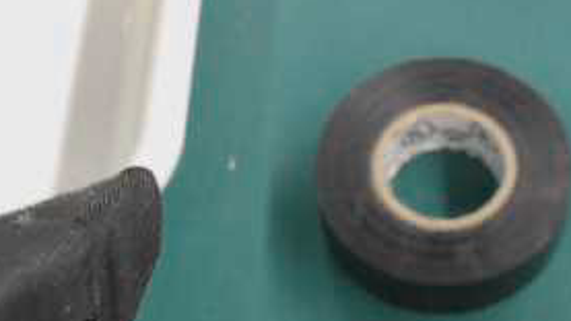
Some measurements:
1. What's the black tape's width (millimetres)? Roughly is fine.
64 mm
